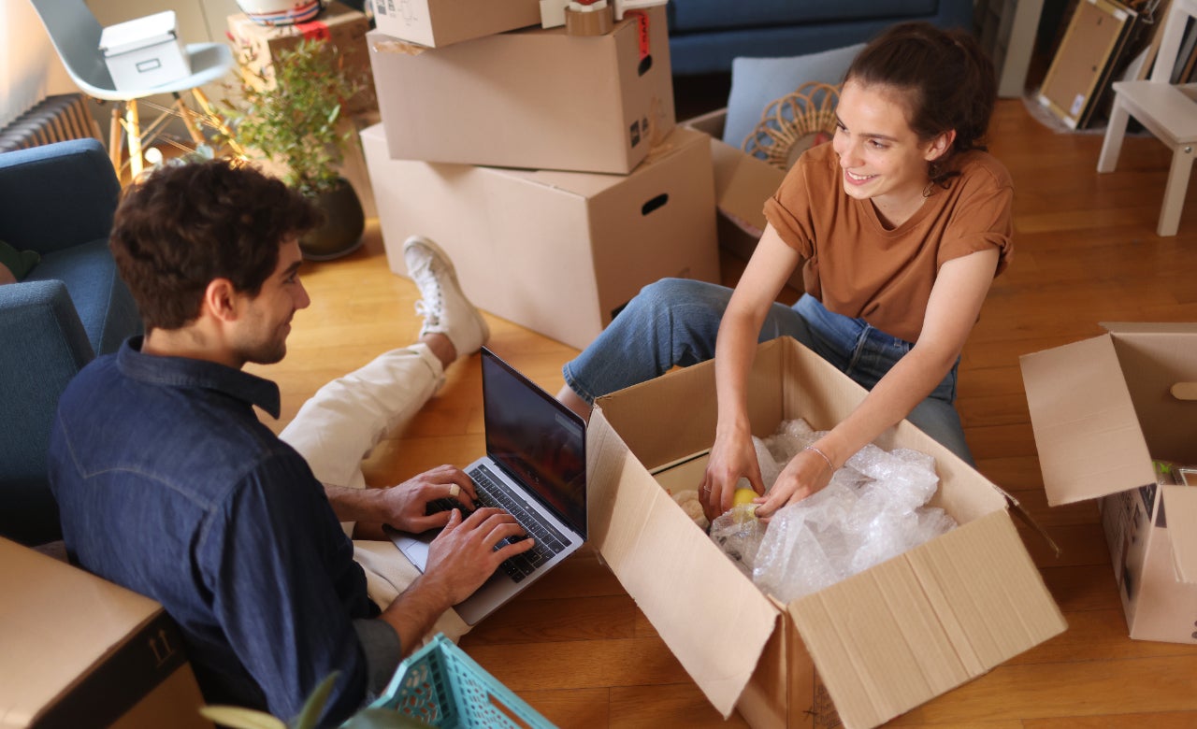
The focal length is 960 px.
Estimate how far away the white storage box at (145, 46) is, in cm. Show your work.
Edges: (105, 65), (181, 41)
Physical span: about 25.3 cm
Span in pixels = sqrt((181 - 105)^2 + (65 - 41)^2) = 80 px
Depth = focal length * physical span / span in pixels = 960 * 25.3 / 80 = 303.6 cm
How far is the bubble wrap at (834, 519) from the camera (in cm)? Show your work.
Edges: (721, 550), (930, 456)
Physical span: about 31.4 cm
Span in pixels = sqrt((930 - 721)^2 + (550 - 456)^2) = 229 px
Depth = focal length * physical span / span in pixels = 960 * 31.4 / 229 = 131.6 cm
